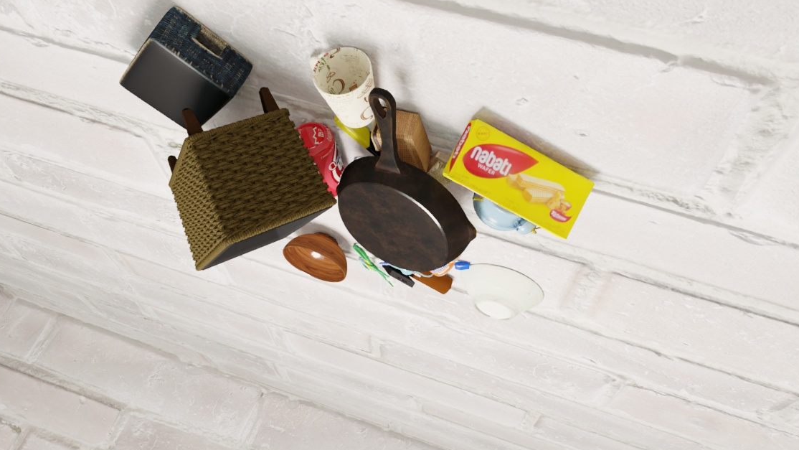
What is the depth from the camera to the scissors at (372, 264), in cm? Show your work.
Edges: (352, 245), (391, 286)
Actual size across the line of sight ≈ 12.3 cm
Apparent size = √((391 - 352)² + (286 - 245)²) = 57 px
Focal length ≈ 660 px
Depth = focal length · actual size / apparent size = 660 · 12.3 / 57 = 142.4 cm
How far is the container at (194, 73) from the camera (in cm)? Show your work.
Edges: (145, 40), (230, 100)
Actual size across the line of sight ≈ 16.3 cm
Apparent size = √((230 - 145)² + (100 - 40)²) = 104 px
Depth = focal length · actual size / apparent size = 660 · 16.3 / 104 = 103.4 cm
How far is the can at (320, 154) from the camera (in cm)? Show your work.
Edges: (298, 126), (336, 196)
Actual size across the line of sight ≈ 13.5 cm
Apparent size = √((336 - 298)² + (196 - 126)²) = 80 px
Depth = focal length · actual size / apparent size = 660 · 13.5 / 80 = 111.4 cm
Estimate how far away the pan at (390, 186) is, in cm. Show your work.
Edges: (370, 92), (466, 247)
Actual size across the line of sight ≈ 27.2 cm
Apparent size = √((466 - 370)² + (247 - 92)²) = 182 px
Depth = focal length · actual size / apparent size = 660 · 27.2 / 182 = 98.6 cm
